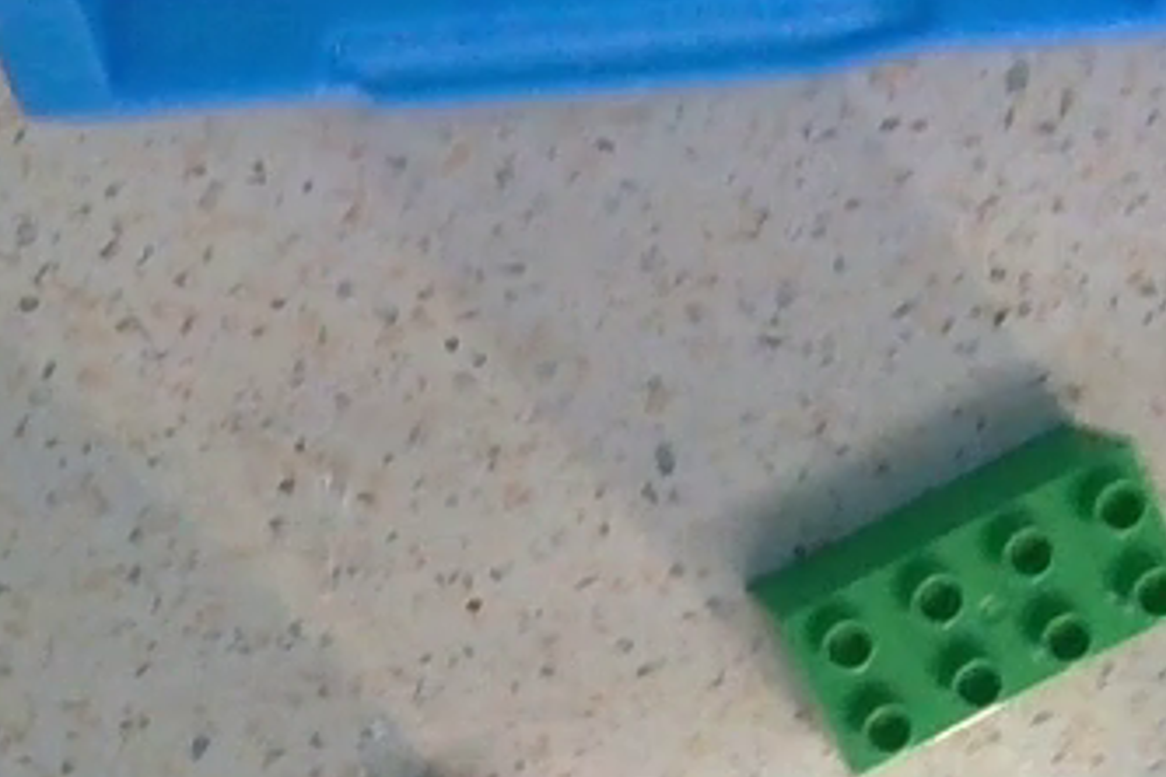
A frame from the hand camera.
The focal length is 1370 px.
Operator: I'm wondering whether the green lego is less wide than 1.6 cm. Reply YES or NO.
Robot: NO.
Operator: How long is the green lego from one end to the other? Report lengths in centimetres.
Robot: 6.1 cm.
